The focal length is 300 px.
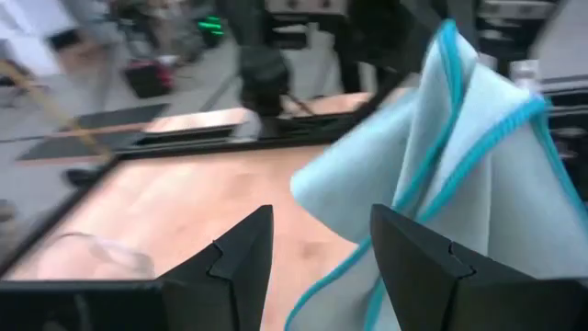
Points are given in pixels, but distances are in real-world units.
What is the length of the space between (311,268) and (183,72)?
164.63 inches

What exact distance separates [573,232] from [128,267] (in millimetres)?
459

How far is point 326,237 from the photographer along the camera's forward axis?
368 millimetres

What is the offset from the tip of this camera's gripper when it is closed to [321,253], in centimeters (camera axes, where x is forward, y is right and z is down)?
(24.2, 1.9, 8.1)

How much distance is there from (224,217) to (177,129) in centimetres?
35.3

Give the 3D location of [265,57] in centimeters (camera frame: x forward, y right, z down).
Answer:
(45.6, -4.8, -17.0)

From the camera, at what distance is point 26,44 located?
4.32m

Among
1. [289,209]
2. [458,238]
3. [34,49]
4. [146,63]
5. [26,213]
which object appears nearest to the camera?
[458,238]

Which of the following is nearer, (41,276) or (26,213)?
(41,276)

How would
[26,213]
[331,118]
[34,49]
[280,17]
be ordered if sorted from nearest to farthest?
[280,17] → [331,118] → [26,213] → [34,49]

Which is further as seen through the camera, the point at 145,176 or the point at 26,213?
the point at 26,213

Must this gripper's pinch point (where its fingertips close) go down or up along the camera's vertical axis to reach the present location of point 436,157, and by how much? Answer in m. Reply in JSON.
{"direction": "up", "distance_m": 0.023}

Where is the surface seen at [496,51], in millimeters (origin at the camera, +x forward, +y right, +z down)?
(205, 139, -81)

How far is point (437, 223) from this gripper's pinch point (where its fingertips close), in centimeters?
4.3

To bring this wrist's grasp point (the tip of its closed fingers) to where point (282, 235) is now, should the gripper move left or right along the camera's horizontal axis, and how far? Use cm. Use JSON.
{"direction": "left", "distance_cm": 2.8}

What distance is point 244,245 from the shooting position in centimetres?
7.3

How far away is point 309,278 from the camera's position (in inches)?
13.00

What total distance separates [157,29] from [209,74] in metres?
0.85

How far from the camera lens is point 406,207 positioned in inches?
4.58

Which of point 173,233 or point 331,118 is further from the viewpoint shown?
point 331,118

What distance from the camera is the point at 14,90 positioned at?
15.277 feet

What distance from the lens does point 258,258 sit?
0.261 ft

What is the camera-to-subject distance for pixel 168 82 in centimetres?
352.4

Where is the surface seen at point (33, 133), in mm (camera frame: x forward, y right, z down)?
(3623, -3240, -429)

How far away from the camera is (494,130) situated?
98mm

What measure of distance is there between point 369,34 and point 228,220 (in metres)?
0.33

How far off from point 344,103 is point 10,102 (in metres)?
6.49
